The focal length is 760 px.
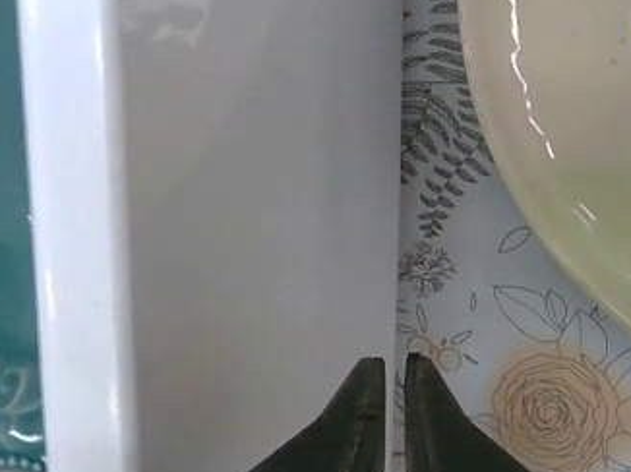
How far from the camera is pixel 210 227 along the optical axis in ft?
0.379

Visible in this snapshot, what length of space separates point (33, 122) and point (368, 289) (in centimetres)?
12.7

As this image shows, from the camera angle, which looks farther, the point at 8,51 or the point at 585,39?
the point at 8,51

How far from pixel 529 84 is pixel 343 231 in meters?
0.059

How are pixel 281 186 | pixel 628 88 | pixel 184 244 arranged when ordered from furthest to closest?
pixel 628 88 > pixel 281 186 > pixel 184 244

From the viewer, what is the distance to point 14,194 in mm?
220

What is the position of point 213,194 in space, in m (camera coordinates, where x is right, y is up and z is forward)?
(-0.015, 0.006, 0.117)

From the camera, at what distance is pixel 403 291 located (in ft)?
0.829

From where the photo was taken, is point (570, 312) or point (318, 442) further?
point (570, 312)

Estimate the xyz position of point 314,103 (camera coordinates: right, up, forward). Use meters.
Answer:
(0.000, 0.027, 0.159)

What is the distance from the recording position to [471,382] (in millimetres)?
245

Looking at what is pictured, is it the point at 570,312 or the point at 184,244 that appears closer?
the point at 184,244

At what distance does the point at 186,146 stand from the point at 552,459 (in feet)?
0.588

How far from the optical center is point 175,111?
0.104 m

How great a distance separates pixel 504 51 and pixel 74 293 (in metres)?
0.130

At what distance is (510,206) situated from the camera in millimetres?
233

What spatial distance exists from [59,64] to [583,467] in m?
0.204

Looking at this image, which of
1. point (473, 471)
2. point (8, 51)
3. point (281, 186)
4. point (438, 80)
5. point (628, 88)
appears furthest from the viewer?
point (438, 80)

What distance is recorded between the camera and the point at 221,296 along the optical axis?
0.120 metres

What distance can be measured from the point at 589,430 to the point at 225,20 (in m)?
0.175

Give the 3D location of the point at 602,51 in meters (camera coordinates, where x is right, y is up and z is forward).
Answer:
(0.068, 0.044, 0.177)

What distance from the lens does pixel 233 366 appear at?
12.5 cm

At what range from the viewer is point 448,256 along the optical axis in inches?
9.61
